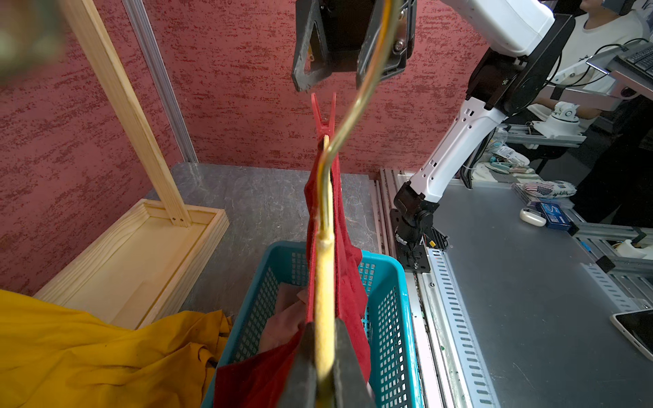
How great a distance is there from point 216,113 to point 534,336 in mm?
1000

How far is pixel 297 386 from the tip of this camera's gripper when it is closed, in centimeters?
3.3

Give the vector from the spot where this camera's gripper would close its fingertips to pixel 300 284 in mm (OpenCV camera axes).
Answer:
(-50, 113, 390)

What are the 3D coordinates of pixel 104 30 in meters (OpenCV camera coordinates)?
(-0.346, -0.254, 0.360)

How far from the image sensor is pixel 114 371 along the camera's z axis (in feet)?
1.083

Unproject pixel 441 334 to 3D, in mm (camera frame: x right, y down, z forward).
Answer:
(226, 238, 441)

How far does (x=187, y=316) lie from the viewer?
16.40 inches

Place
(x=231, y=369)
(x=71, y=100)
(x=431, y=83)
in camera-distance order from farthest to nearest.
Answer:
(x=431, y=83), (x=71, y=100), (x=231, y=369)

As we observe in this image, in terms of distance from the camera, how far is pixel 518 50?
0.330 meters

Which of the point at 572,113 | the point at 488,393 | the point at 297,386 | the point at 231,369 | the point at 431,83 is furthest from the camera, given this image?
the point at 572,113

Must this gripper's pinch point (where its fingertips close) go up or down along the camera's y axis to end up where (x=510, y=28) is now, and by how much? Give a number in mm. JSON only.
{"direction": "up", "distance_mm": 272}

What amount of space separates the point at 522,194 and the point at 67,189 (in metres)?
1.238

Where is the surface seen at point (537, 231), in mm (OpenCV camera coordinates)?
(601, 76, 646)

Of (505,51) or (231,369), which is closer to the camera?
(231,369)

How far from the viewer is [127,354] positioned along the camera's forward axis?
344 millimetres

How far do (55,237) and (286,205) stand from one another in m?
0.507

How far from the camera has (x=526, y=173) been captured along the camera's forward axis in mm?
844

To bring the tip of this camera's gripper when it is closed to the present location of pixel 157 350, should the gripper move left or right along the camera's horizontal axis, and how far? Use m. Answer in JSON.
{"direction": "left", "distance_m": 0.266}

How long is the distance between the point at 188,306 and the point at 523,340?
657 mm

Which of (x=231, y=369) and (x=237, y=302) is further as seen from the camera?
(x=237, y=302)

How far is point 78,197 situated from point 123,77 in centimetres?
31.2

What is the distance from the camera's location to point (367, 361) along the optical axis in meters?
0.296

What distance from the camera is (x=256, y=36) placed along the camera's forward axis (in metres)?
0.639

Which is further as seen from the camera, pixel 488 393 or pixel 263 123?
pixel 263 123

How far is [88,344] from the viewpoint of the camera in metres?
0.336

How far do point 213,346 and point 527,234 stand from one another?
2.656 ft

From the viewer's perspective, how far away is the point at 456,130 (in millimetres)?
430
